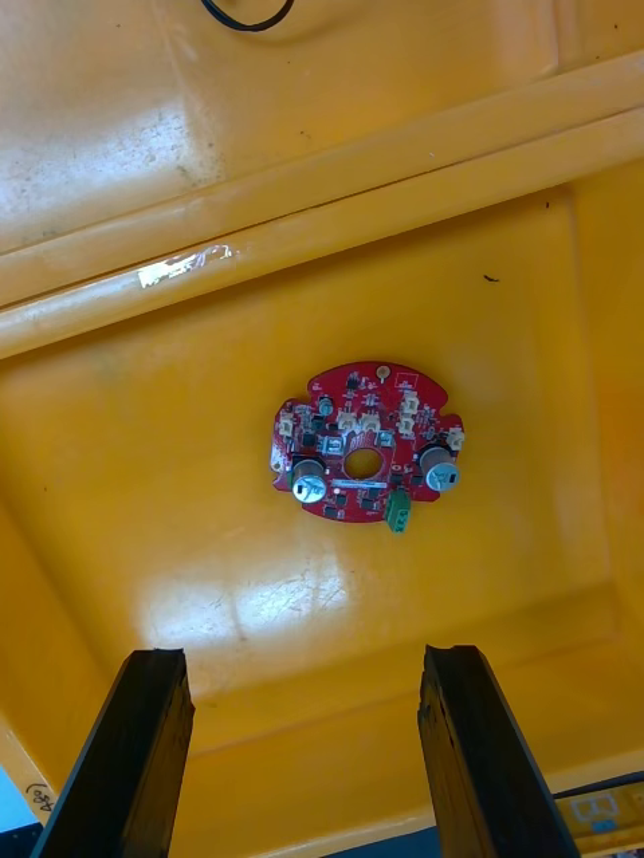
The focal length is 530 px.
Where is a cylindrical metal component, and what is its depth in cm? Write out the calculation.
Location: (309, 480)
Endpoints: (309, 460), (309, 503)
Apparent span = 503 − 460 = 43 px
Actual span ≈ 2.0 cm
Distance from the camera = focal length × actual span ÷ apparent span = 530 × 2.0 ÷ 43 = 24.7 cm
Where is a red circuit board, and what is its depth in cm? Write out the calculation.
Location: (395, 412)
Endpoints: (273, 441), (462, 441)
Apparent span = 462 − 273 = 189 px
Actual span ≈ 9.0 cm
Distance from the camera = focal length × actual span ÷ apparent span = 530 × 9.0 ÷ 189 = 25.2 cm
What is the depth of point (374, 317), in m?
0.244
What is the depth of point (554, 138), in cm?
16.3
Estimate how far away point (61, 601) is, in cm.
28.4
